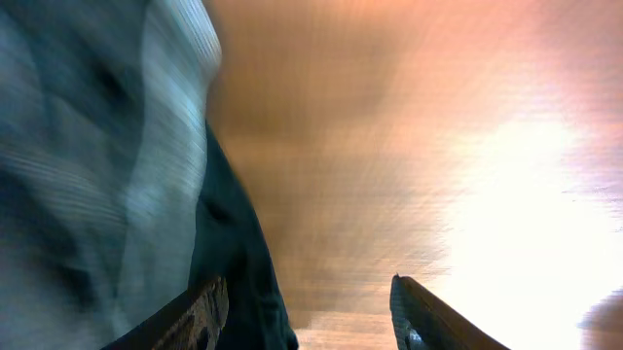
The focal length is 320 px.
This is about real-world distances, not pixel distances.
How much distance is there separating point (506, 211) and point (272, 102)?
0.114 m

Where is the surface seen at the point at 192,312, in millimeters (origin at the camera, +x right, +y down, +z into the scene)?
(-26, 31, 71)

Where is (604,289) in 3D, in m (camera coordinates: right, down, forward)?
(0.137, 0.053, 0.145)

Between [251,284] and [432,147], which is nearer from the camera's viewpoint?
[432,147]

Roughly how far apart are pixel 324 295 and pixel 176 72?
127mm

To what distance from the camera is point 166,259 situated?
16.5 centimetres

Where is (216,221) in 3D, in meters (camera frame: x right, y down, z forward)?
(-0.045, 0.023, 0.155)

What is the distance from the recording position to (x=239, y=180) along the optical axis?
14.8 centimetres

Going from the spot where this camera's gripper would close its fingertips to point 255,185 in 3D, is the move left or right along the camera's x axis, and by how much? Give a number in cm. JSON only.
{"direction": "left", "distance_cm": 2.5}

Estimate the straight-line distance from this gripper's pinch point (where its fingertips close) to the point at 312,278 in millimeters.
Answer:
67

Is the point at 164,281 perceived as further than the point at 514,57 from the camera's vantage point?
Yes

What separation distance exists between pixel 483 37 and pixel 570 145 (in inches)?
2.30

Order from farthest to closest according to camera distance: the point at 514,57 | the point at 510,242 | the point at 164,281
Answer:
1. the point at 164,281
2. the point at 510,242
3. the point at 514,57

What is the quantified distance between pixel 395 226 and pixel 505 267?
0.056 m

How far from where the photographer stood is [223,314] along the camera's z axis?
0.320 ft

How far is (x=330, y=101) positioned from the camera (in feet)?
0.440

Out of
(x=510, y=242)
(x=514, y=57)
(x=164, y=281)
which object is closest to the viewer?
(x=514, y=57)

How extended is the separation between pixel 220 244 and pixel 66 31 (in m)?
0.114

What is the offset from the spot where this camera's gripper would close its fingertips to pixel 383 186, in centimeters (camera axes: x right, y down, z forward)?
(3.4, -2.9, 4.7)

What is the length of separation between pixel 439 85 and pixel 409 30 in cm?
2.5

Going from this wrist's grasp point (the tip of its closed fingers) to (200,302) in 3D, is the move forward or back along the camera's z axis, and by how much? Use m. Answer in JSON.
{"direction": "back", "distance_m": 0.019}

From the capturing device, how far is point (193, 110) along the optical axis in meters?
0.139

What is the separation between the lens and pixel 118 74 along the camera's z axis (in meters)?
0.136

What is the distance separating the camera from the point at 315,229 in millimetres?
152

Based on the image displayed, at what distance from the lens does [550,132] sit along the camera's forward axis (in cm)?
12.8

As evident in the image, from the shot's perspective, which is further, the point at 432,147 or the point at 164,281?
the point at 164,281

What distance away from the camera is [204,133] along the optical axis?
14.4 cm
